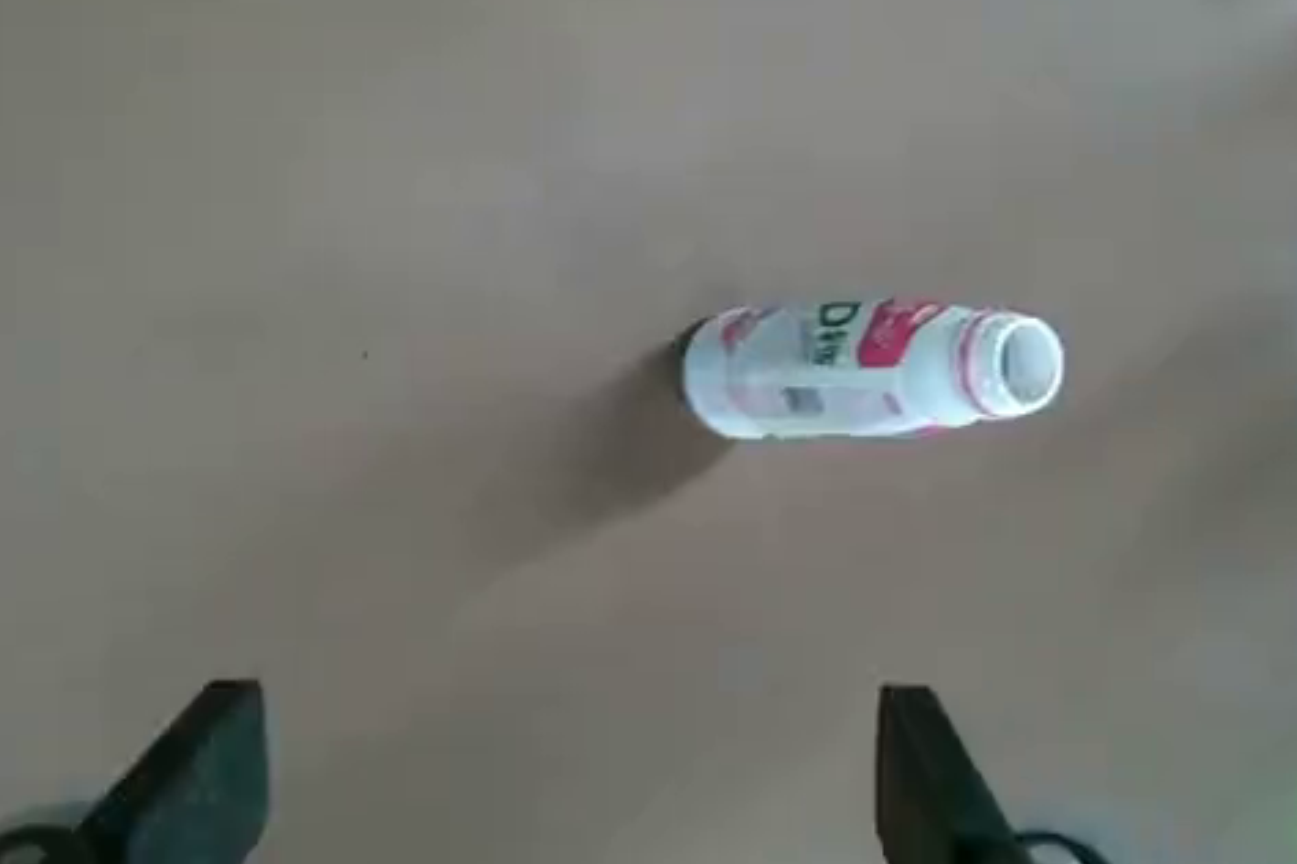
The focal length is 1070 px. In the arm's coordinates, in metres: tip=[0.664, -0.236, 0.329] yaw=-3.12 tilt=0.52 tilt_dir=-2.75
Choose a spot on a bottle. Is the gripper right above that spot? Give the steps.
Bottle: pixel (845, 366)
Going straight down, the gripper lands at: (265, 514)
Error right in the image: about 0.208 m
Error up in the image: about 0.062 m
Image right, in the arm's axes = (cos(yaw), sin(yaw)) = (cos(-3.12), sin(-3.12)) = (-1.000, -0.022)
Image up, in the arm's axes = (-sin(yaw), cos(yaw)) = (0.022, -1.000)
Move = error right * image right + error up * image up = 0.208 * (-1.000, -0.022) + 0.062 * (0.022, -1.000) = (-0.207, -0.067) m
Goal = tip + move = (0.664, -0.236) + (-0.207, -0.067) = (0.457, -0.303) m
Length of the move = sqrt((-0.207)^2 + (-0.067)^2) = 0.218 m
Lined up (within 0.02 m)? 0.218 >= 0.02, so no
